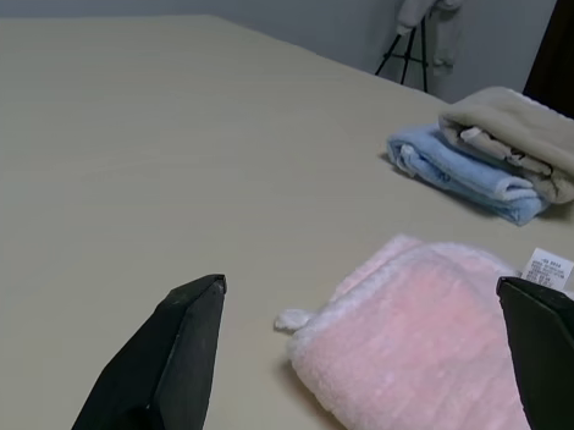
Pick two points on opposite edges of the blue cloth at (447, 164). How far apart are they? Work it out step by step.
True size ≈ 16.0 cm
Edges: (396, 133), (533, 217)
Apparent size = √((533 − 396)² + (217 − 133)²) = 161 px
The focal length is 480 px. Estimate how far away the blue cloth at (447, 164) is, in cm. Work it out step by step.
Distance = focal length × true size ÷ apparent size = 480 × 16.0 ÷ 161 = 47.7 cm
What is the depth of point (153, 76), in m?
0.68
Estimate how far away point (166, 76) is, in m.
0.69
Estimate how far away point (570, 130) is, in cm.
46.6
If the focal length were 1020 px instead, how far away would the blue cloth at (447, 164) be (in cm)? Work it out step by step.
Distance = focal length × true size ÷ apparent size = 1020 × 16.0 ÷ 161 = 101.4 cm
